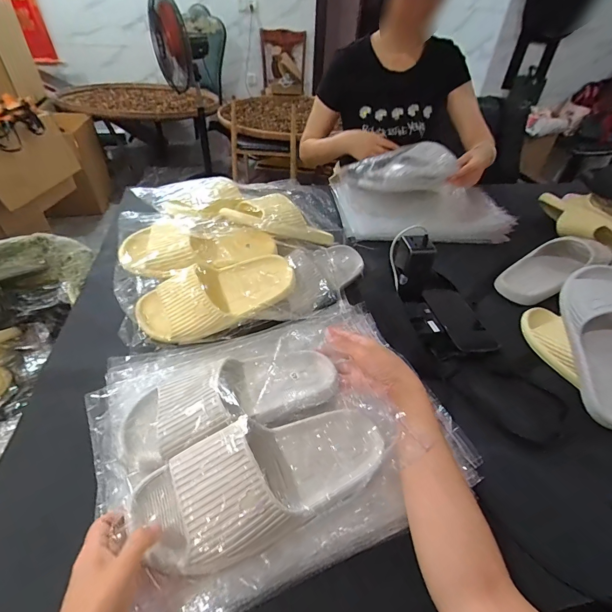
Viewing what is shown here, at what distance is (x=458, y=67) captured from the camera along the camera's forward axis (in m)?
1.118

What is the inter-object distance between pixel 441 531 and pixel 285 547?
0.154 m

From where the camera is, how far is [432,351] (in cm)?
57.3

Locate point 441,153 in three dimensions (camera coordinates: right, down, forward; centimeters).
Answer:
(33.0, -37.2, 85.2)

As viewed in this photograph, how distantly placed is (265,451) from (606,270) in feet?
2.027

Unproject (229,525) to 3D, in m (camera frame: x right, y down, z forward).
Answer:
(-0.069, 0.200, 0.317)

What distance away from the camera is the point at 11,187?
5.220 ft

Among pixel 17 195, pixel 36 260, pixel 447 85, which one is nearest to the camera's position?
pixel 36 260

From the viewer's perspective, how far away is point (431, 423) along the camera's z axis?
396 millimetres

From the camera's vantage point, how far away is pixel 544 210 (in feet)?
3.318

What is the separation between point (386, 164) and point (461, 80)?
0.533 m

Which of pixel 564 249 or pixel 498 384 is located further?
pixel 564 249

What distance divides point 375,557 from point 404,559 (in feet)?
0.113

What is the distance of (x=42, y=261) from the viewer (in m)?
0.971

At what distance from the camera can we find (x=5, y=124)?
1.604 metres

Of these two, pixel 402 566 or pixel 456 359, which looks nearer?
pixel 402 566

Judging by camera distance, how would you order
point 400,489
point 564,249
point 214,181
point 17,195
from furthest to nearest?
point 17,195 → point 564,249 → point 214,181 → point 400,489

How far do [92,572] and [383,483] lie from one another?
28.1cm

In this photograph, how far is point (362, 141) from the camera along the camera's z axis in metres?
1.088

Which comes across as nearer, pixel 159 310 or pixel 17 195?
pixel 159 310

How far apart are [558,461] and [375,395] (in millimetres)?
253

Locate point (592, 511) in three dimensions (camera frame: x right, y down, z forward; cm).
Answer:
(34.2, 24.5, 41.6)

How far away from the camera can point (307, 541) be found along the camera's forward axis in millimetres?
359
